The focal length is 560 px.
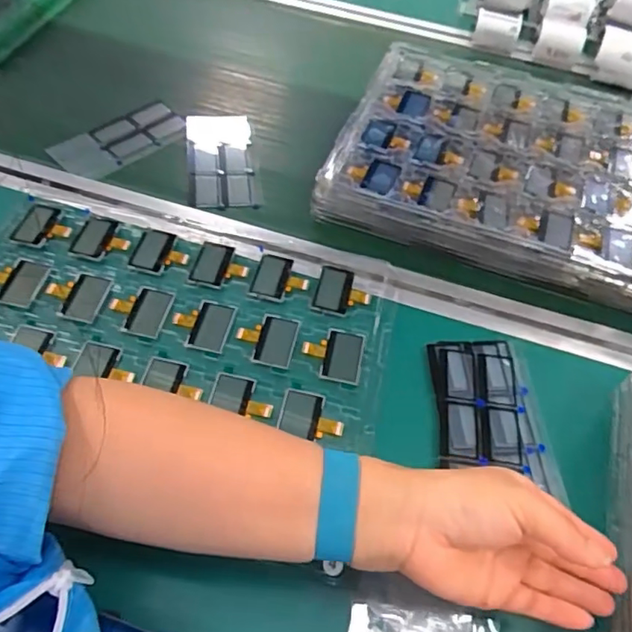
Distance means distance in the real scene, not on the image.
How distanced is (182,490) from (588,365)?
1.146 ft

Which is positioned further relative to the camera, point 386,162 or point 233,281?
point 386,162

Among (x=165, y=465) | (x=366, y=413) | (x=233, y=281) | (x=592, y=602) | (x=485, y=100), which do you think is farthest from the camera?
(x=485, y=100)

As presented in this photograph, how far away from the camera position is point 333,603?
35.5cm

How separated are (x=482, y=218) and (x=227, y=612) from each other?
38.0cm

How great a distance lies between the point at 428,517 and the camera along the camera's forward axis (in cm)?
28.7

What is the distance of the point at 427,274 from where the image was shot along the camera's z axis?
1.691 feet

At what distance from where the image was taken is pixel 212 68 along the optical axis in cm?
67.1

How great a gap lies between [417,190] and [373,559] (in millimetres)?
345

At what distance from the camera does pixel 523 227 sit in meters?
0.51

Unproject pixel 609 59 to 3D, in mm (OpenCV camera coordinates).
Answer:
(362, -316, 685)

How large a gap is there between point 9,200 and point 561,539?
534mm

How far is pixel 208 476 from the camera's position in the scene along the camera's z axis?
292mm

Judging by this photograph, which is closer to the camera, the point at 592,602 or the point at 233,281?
the point at 592,602

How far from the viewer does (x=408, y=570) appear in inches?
11.56

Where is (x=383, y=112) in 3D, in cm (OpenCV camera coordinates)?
(7.0, -21.4, 58.4)

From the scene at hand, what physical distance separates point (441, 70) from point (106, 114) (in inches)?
15.06

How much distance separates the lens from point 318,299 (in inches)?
18.85

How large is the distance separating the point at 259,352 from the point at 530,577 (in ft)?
0.81

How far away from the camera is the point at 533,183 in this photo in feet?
1.77

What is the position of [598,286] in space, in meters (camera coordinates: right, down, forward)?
(0.249, -0.026, 0.491)

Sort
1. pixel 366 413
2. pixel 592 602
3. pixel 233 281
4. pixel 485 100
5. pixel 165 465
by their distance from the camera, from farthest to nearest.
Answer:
pixel 485 100, pixel 233 281, pixel 366 413, pixel 592 602, pixel 165 465
